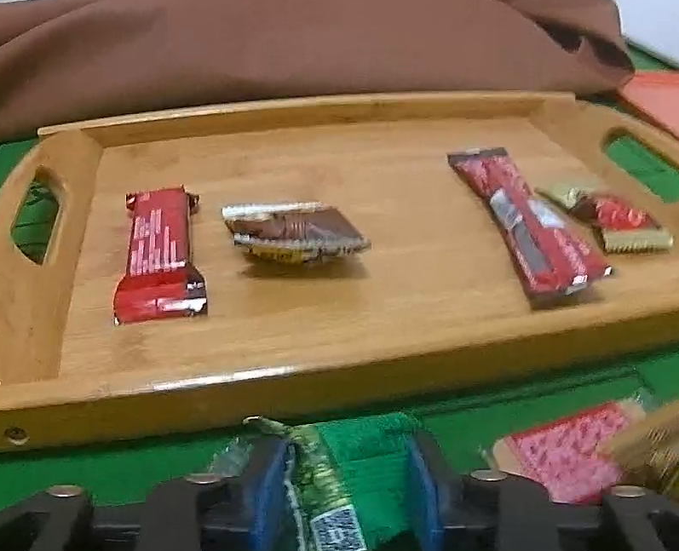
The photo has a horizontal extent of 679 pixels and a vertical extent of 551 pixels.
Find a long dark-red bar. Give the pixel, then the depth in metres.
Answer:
(532,232), 0.277 metres

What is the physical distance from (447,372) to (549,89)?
14.73 inches

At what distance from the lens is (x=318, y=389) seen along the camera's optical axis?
0.204 metres

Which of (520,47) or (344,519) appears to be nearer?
(344,519)

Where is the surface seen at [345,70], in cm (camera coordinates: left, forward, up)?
(-0.4, 46.0, 15.4)

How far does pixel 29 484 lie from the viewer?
0.186 metres

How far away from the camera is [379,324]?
0.246m

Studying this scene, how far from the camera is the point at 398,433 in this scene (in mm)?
161

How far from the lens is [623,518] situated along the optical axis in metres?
0.081

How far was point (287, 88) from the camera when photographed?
449mm

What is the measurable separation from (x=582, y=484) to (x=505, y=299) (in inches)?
3.81

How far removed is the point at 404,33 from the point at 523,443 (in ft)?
1.309

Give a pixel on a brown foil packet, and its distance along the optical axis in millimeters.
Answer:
[294, 232], 261 millimeters

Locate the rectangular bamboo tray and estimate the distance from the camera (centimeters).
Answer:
[383, 386], 21.1 centimeters

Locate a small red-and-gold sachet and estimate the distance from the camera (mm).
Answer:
(613, 220), 294 mm

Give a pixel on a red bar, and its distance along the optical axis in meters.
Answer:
[158, 258], 0.254 meters

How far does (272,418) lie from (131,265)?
0.303 feet

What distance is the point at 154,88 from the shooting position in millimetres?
432

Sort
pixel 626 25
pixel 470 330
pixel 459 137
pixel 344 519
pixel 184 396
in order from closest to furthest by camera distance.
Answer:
pixel 344 519 < pixel 184 396 < pixel 470 330 < pixel 459 137 < pixel 626 25

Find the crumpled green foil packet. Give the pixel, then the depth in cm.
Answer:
(349,488), 14.6 cm

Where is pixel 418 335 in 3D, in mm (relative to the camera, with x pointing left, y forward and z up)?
(-26, 210, -20)

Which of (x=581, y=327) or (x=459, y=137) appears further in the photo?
(x=459, y=137)

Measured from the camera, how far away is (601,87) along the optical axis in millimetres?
515
